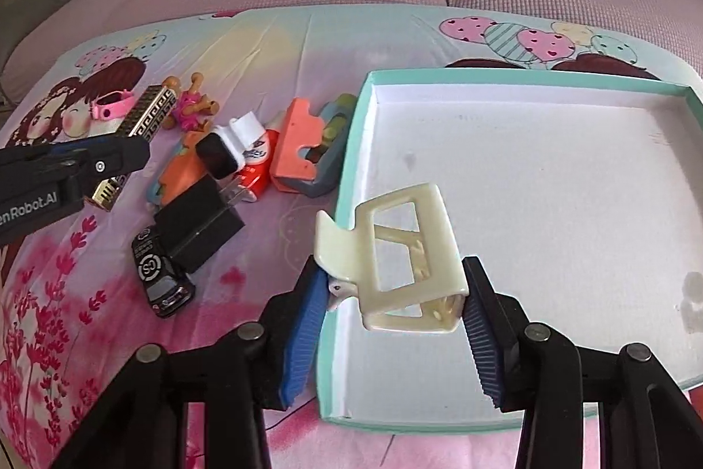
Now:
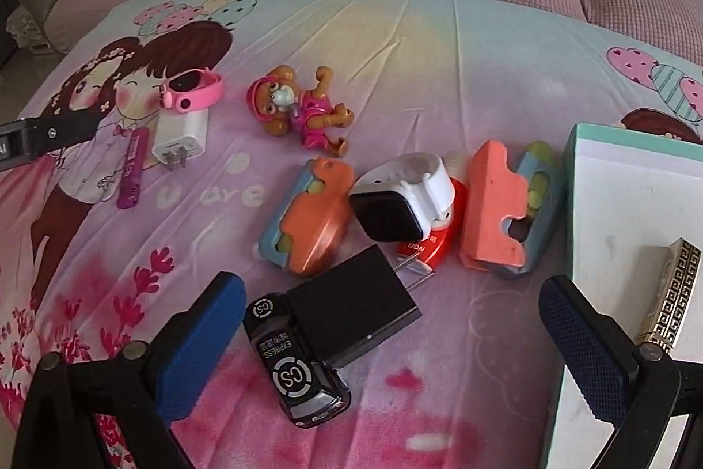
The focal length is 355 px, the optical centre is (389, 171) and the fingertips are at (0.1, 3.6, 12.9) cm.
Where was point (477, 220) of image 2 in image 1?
[280, 150]
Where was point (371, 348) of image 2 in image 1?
[207, 249]
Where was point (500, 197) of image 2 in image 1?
[299, 133]
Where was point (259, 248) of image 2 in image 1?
[147, 198]
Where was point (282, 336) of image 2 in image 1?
[148, 242]
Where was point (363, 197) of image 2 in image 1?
[199, 144]
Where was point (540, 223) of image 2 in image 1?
[333, 149]
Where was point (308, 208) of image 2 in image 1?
[176, 165]
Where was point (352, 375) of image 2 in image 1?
[199, 278]
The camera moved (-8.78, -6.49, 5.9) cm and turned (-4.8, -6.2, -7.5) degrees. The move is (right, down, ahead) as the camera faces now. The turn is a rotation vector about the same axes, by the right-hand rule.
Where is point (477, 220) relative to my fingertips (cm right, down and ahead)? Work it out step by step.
In image 1: (280, 150)
Lens distortion: small
With the camera's turn undone = (280, 150) rotated by (4.8, 6.2, 7.5) degrees = (325, 110)
Shift in x = 325 − 477 = -152 px
Pixels from centre = 325 − 389 = -64 px
Depth = (focal length × move right − pixels from centre × move ahead) / shift = (355 × (-8.78) − (-64) × 5.9) / (-152) = (-3116.9 − (-377.6)) / (-152) = -2739.3 / (-152) = 18.0 cm
Right of the camera = (x − centre x) × depth / focal length = (477 − 389) × 18.0 / 355 = 4.5 cm
Down from the camera = (y − centre y) × depth / focal length = (220 − 171) × 18.0 / 355 = 2.5 cm
From the fingertips = (right, down, depth) − fingertips = (4.5, 2.5, 18.0) − (0.1, 3.6, 12.9) = (4.4, -1.1, 5.1) cm
Between the fingers? no
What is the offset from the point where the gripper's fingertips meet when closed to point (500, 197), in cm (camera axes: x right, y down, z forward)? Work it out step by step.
In image 1: (299, 133)
Lens distortion: small
With the camera's turn undone = (299, 133) rotated by (4.8, 6.2, 7.5) degrees = (345, 95)
Shift in x = 345 − 500 = -155 px
Pixels from centre = 345 − 389 = -44 px
Depth = (focal length × move right − pixels from centre × move ahead) / shift = (355 × (-8.78) − (-44) × 5.9) / (-155) = (-3116.9 − (-259.6)) / (-155) = -2857.3 / (-155) = 18.4 cm
Right of the camera ≈ 6.0 cm
Down from the camera ≈ 1.4 cm
From the fingertips = (right, down, depth) − fingertips = (6.0, 1.4, 18.4) − (0.1, 3.6, 12.9) = (5.9, -2.2, 5.5) cm
Between the fingers? no
